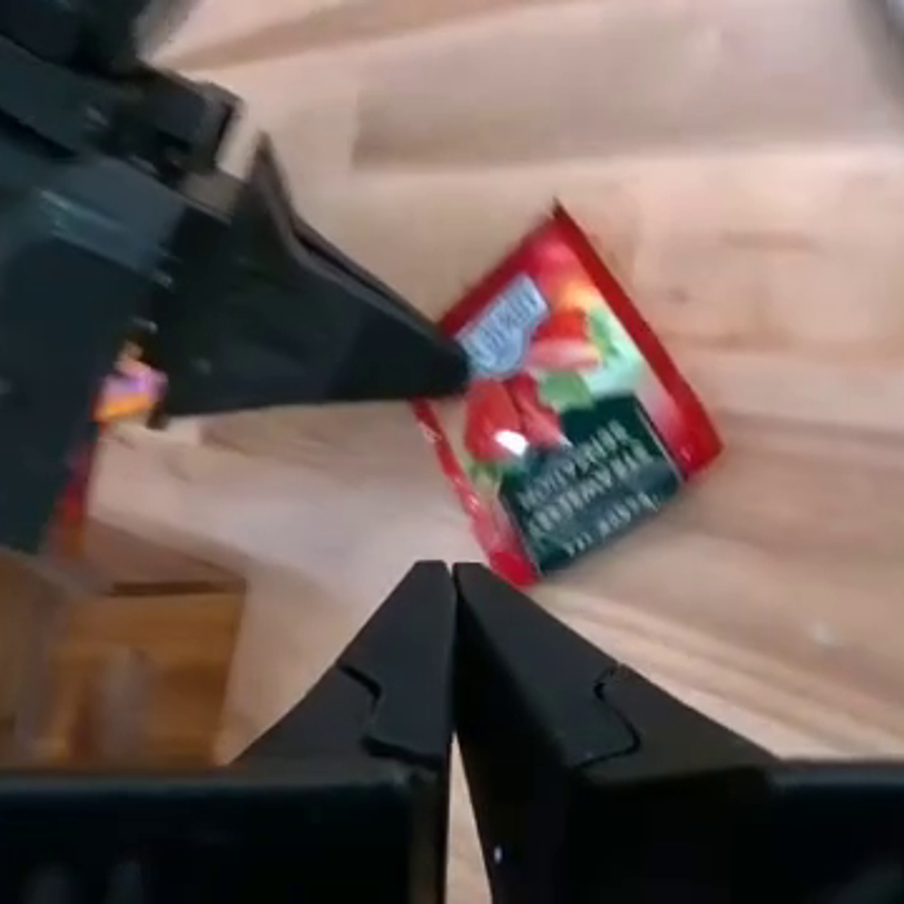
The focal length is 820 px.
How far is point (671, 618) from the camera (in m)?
0.180
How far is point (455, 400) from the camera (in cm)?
21.5
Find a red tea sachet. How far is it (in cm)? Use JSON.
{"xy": [578, 438], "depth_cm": 19.2}
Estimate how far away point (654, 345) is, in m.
0.186
